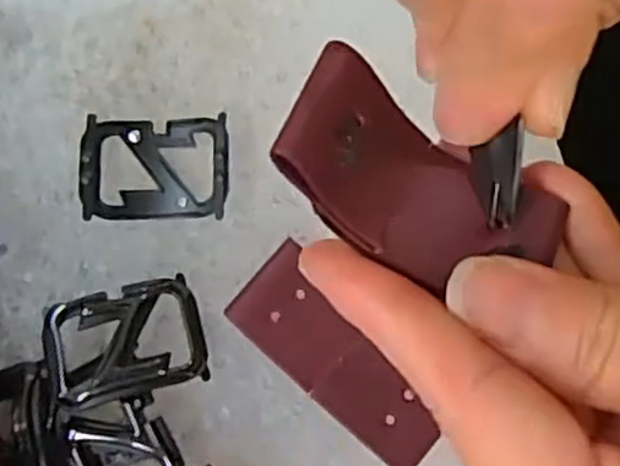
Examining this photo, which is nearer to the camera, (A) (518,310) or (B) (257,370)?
(A) (518,310)

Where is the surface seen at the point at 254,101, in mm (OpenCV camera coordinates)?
(-16, -37, 226)

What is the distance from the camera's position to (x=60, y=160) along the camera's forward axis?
8.85 inches

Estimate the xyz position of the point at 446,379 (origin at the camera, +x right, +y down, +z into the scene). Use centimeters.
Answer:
(2.2, 2.3, 13.4)

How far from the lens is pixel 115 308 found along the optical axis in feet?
0.684

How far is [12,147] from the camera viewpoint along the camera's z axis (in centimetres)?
22.5

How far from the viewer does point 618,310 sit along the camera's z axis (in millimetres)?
137

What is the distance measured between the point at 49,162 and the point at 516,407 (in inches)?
5.87

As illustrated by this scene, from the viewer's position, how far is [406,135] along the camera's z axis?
15.5 centimetres

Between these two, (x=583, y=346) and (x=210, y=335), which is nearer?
(x=583, y=346)

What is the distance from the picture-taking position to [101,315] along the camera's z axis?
0.208 m

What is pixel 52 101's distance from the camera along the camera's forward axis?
0.745 ft

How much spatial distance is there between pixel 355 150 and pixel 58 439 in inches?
4.44

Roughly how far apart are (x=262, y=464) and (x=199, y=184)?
75 millimetres

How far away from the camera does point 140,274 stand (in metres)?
0.220

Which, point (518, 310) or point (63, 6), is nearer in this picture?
point (518, 310)

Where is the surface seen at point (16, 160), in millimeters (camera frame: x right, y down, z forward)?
(-82, -21, 225)

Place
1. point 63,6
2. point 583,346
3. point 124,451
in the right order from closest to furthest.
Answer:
point 583,346 → point 124,451 → point 63,6

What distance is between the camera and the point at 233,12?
22.9cm

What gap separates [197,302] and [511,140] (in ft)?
0.339

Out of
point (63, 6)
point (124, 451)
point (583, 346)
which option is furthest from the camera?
point (63, 6)

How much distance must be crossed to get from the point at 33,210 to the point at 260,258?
0.064 metres
